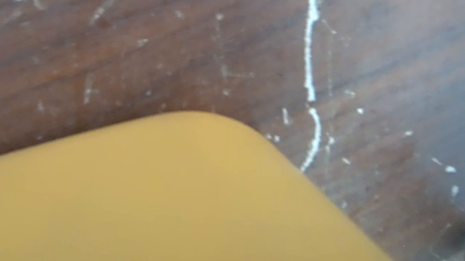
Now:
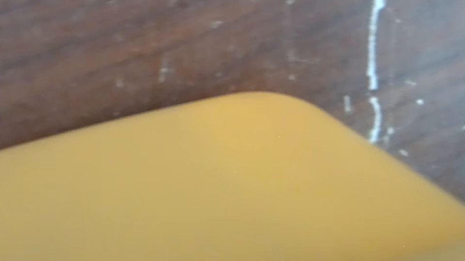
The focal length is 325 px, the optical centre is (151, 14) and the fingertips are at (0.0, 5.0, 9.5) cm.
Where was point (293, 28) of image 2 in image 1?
[224, 43]
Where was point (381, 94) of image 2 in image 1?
[319, 105]
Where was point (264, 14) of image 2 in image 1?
[192, 30]
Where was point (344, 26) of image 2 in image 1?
[278, 39]
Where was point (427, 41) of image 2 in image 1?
[365, 51]
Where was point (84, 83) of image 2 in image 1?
[1, 108]
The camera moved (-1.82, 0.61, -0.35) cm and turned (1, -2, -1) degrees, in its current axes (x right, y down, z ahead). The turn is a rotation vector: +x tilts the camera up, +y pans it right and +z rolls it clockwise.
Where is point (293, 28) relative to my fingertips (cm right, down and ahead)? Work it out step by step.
Match in image 1: (224, 43)
Lens distortion: small
Corrected for the turn = (224, 43) rotated by (-1, 2, 1) degrees = (236, 50)
Parallax in x = 236 - 293 = -57 px
Pixels from centre = 236 - 151 = 85 px
Depth = (focal length * move right - pixels from centre * move ahead) / parallax = (325 * (-1.82) - 85 * (-0.35)) / (-57) = (-591.5 - (-29.75)) / (-57) = -561.75 / (-57) = 9.9 cm
Right of the camera = (x - centre x) * depth / focal length = (293 - 151) * 9.9 / 325 = 4.3 cm
Down from the camera = (y - centre y) * depth / focal length = (28 - 14) * 9.9 / 325 = 0.4 cm
Offset = (right, down, depth) - fingertips = (4.3, 0.4, 9.9) - (0.0, 5.0, 9.5) = (4.3, -4.6, 0.4) cm
Would closing now pinch that exact spot? no
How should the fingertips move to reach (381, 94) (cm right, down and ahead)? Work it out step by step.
Match in image 1: (319, 105)
Lens distortion: small
Corrected for the turn = (319, 105) rotated by (-1, 2, 1) degrees = (333, 116)
Parallax in x = 333 - 381 = -48 px
Pixels from centre = 333 - 151 = 182 px
Depth = (focal length * move right - pixels from centre * move ahead) / parallax = (325 * (-1.82) - 182 * (-0.35)) / (-48) = (-591.5 - (-63.7)) / (-48) = -527.8 / (-48) = 11.0 cm
Right of the camera ≈ 7.8 cm
Down from the camera ≈ 2.5 cm
Offset = (right, down, depth) - fingertips = (7.8, 2.5, 11.0) - (0.0, 5.0, 9.5) = (7.8, -2.5, 1.5) cm
Would closing now pinch that exact spot? no
